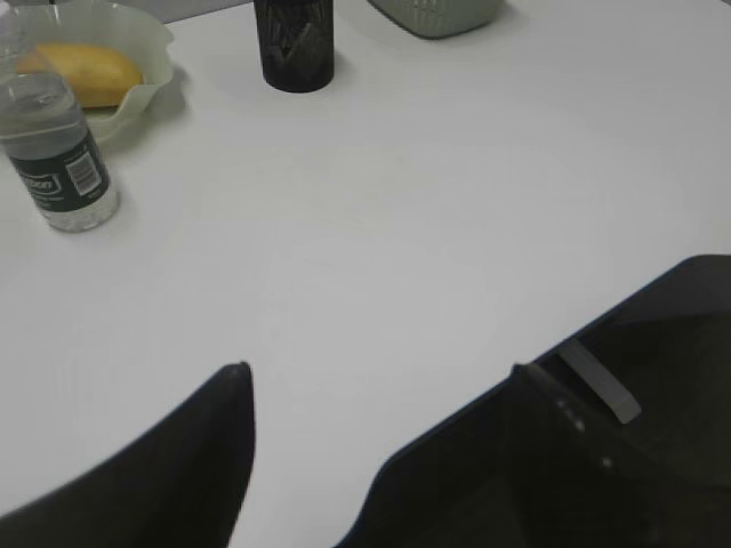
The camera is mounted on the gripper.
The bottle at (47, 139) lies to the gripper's left.
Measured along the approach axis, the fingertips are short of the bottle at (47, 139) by 294 mm.
